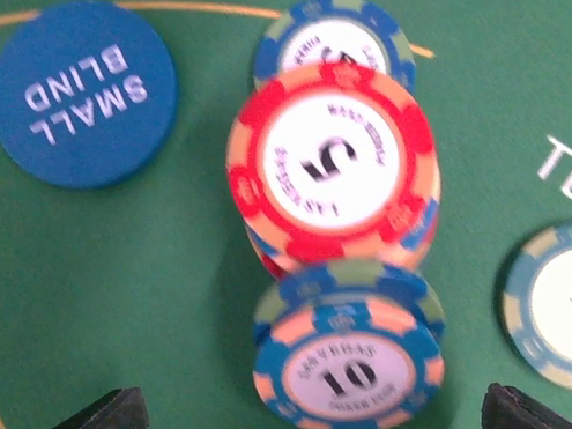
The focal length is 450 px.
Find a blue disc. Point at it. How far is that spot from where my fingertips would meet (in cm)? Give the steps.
Where the fingertips would meet: at (314, 415), depth ~ 9.5 cm
Blue disc: at (84, 93), depth ~ 11.4 cm
Forward = object depth - fingertip depth = 11.4 - 9.5 = 1.9 cm
Right of the fingertips ~ -5.8 cm
Down from the fingertips ~ -7.5 cm
Straight-line distance = sqrt(forward**2 + right**2 + down**2) = sqrt(1.9**2 + (-5.8)**2 + (-7.5)**2) = 9.7 cm
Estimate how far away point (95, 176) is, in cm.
11.3
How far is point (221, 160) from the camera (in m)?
0.116
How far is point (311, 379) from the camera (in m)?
0.096
